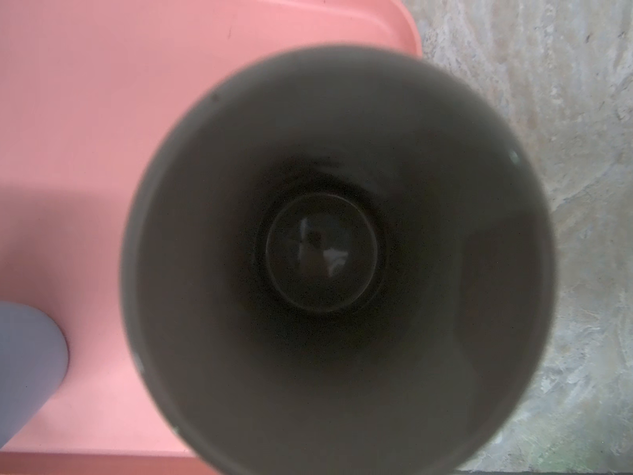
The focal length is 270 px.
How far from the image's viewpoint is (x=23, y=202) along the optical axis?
0.520 ft

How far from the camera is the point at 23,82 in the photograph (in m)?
0.157

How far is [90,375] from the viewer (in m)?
0.161

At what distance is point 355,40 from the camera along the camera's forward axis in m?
0.161

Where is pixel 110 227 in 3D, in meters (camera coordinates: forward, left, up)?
(0.160, 0.120, 0.005)

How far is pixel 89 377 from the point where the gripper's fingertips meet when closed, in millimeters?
158

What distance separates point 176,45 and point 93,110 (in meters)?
0.057

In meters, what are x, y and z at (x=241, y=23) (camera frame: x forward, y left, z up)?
(0.159, 0.041, 0.112)

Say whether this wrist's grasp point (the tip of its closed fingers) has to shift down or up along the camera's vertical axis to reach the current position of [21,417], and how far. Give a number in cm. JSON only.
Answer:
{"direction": "down", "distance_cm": 2.5}

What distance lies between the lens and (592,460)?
17.7cm

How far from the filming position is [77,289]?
0.161 m

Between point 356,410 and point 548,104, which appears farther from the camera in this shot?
point 548,104

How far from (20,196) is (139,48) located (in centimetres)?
10.2

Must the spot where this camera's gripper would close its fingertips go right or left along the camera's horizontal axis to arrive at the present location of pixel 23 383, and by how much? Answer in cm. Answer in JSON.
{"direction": "left", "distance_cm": 14.3}

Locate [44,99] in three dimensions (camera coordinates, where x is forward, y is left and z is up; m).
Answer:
(0.158, 0.149, 0.071)

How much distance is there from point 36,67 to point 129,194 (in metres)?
0.077

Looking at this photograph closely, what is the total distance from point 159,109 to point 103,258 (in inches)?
3.44

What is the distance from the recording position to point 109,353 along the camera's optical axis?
0.162m

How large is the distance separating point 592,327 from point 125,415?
31.3 cm

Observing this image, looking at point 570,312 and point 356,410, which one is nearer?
point 356,410

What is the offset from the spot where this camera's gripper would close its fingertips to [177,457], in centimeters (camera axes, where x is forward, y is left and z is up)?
(7.3, 9.0, -7.4)

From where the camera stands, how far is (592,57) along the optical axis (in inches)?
6.65

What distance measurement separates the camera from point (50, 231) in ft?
0.523

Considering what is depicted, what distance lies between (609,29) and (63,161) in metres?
0.333
